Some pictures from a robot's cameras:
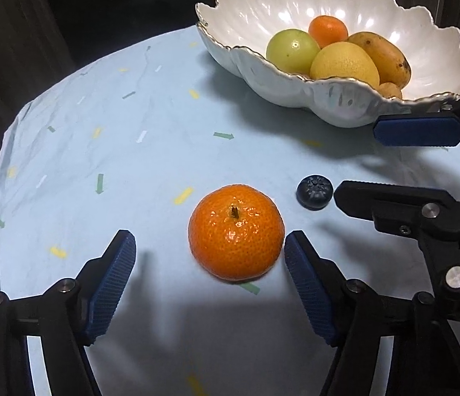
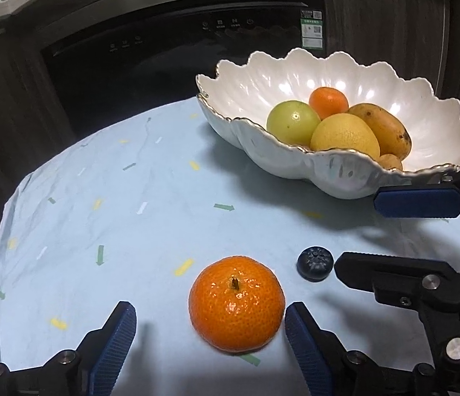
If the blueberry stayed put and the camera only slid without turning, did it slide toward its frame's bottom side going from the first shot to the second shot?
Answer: No
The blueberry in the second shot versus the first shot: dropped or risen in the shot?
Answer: Dropped
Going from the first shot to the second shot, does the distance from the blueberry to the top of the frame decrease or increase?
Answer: Increase
